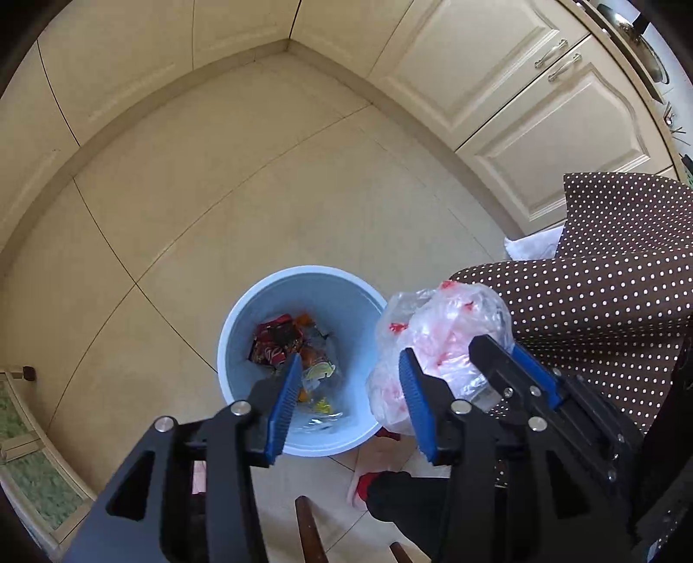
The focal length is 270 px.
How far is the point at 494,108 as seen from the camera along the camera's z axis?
0.561m

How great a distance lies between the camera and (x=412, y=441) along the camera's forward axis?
0.603 metres

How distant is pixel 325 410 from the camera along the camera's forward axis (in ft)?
1.478

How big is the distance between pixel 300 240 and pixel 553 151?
776 millimetres

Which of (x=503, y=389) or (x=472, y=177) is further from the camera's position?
(x=472, y=177)

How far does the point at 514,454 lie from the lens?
0.198ft

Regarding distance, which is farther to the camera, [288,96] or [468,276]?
[288,96]

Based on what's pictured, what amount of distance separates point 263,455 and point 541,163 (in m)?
0.914

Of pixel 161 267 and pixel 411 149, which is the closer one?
pixel 161 267

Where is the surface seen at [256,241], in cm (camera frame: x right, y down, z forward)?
(-21.5, -11.1, 58.6)

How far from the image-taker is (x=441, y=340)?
0.452ft

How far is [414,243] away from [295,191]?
359 mm

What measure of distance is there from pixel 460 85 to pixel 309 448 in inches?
36.96

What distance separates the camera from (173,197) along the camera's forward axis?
53.3cm

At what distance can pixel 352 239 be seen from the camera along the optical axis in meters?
0.672

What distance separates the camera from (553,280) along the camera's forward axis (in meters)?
0.216

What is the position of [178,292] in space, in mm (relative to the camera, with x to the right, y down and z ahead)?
(-375, 5, 502)
